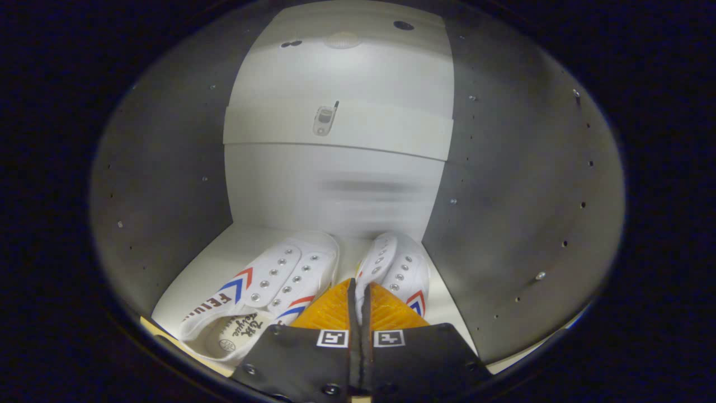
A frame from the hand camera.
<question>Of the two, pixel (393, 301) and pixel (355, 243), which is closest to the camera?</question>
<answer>That would be pixel (393, 301).</answer>
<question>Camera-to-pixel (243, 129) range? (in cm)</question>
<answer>Close to 19.8 cm.</answer>
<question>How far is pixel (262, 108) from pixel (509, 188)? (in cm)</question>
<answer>roughly 30.2 cm</answer>
